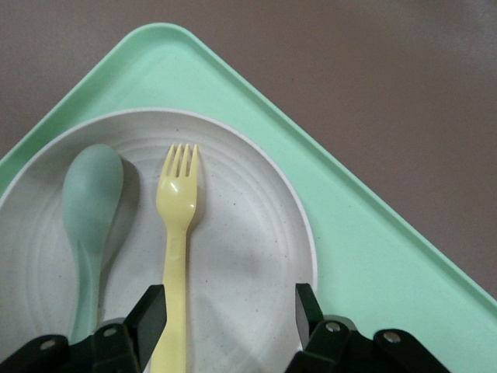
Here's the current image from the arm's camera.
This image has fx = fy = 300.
With the camera unmoved, the horizontal direction the spoon near <92, 188> must move in to be centred is right.
between the plate near <251, 252> and the fork near <176, 188>, the one closer to the fingertips is the plate.
camera-frame move from the tray near <384, 277> to the plate near <251, 252>: 8.8 cm left, 1.7 cm up and 0.2 cm forward
the on-screen vertical direction for getting the spoon near <92, 188> to the plate near <251, 252> is down
